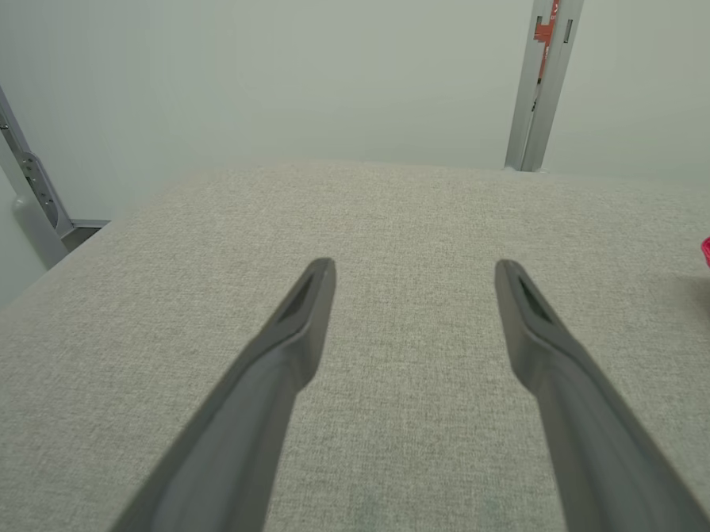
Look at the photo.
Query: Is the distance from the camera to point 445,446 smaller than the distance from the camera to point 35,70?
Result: Yes
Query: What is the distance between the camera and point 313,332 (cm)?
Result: 8.8
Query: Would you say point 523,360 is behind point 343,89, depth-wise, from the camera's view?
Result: No
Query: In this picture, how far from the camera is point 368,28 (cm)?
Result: 62.4
